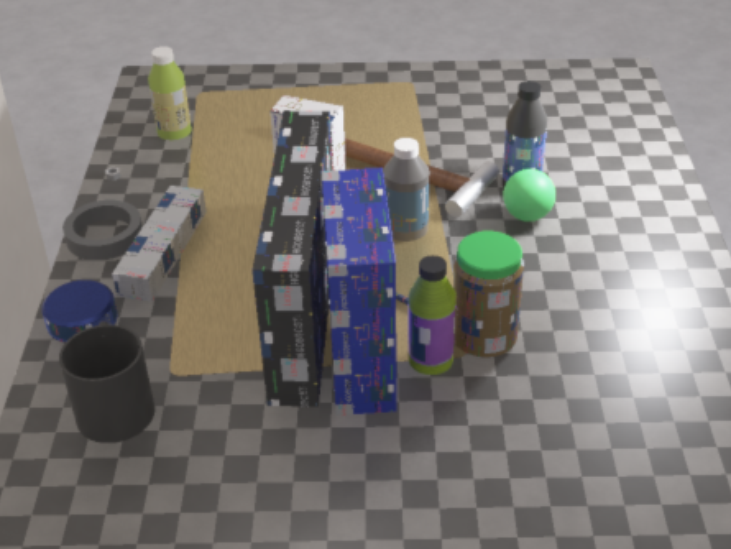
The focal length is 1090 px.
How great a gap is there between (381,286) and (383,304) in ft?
0.079

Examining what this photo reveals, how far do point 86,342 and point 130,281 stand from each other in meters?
0.170

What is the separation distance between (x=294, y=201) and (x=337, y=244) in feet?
0.361

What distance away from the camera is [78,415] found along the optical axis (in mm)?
1171

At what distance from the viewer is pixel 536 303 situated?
1344 mm

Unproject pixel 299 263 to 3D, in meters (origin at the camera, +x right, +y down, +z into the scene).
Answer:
(-0.066, -0.011, 1.100)

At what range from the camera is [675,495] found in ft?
3.640

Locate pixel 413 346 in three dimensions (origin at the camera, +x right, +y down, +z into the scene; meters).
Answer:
(0.054, 0.081, 1.237)

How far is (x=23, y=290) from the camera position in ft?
6.435

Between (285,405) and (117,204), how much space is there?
434 millimetres

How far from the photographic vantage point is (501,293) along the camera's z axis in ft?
3.950

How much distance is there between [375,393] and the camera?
3.894 ft

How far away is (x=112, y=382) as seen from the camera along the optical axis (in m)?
1.129

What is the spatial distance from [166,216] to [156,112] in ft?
0.844

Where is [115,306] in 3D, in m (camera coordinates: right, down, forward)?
(-0.302, 0.039, 1.328)

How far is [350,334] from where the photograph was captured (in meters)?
1.129

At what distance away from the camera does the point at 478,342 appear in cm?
125.1
